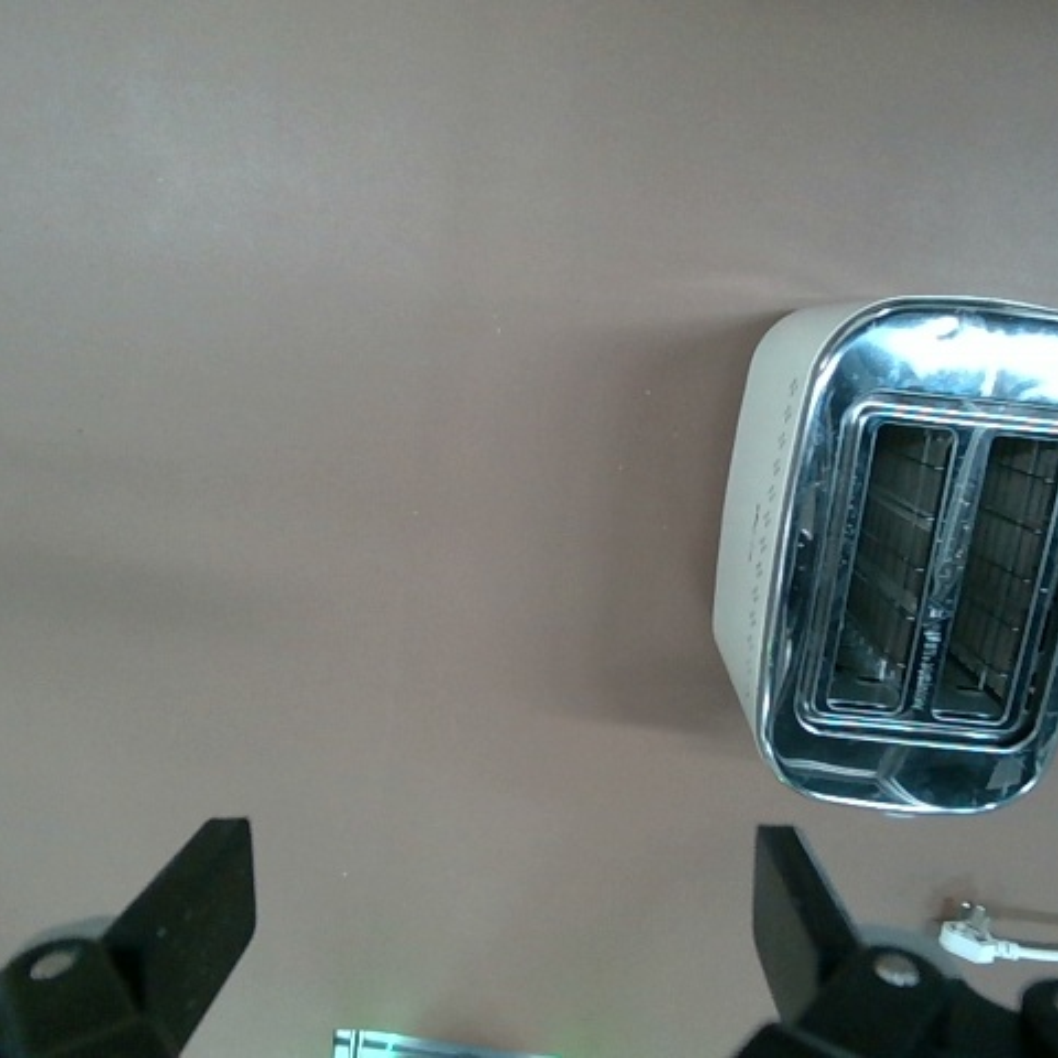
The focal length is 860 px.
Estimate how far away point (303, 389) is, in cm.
56.7
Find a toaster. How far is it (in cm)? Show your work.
Position in the image: (931, 463)
Edge pixels: (868, 805), (961, 297)
Span in the image = √((961 - 868)² + (805 - 297)²) = 516 px
True span ≈ 24.9 cm
Distance from the camera = focal length × true span / span in the image = 860 × 24.9 / 516 = 41.5 cm
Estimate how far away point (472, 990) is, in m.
0.675
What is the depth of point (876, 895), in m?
0.646
